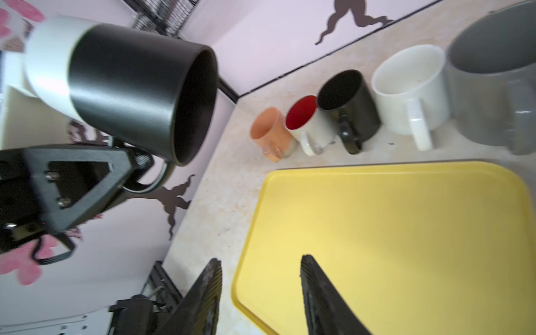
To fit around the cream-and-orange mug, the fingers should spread 6.8 cm.
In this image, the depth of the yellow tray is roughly 23.0 cm.
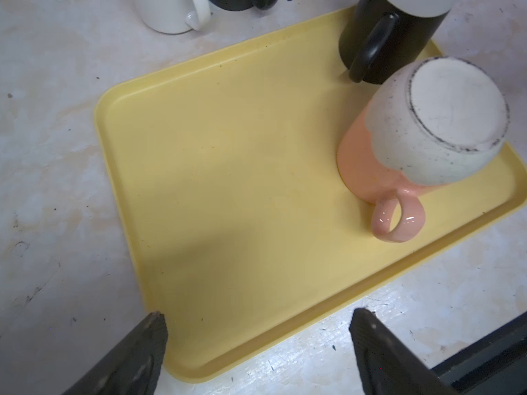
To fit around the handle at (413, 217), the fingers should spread 4.7 cm.
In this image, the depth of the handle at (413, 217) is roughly 17.0 cm.
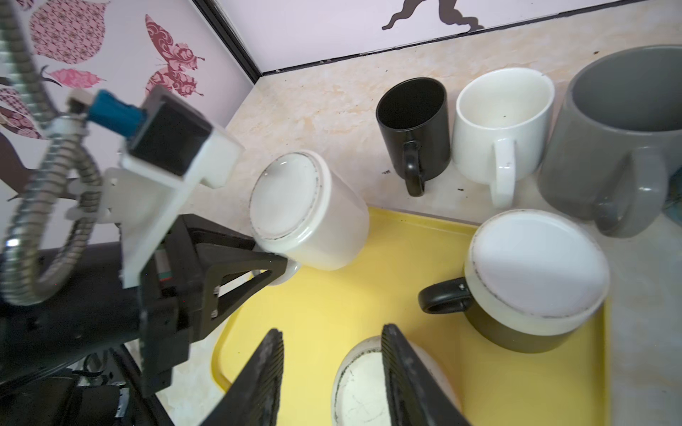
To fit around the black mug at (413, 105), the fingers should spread 7.4 cm.
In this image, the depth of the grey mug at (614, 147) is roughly 16.4 cm.
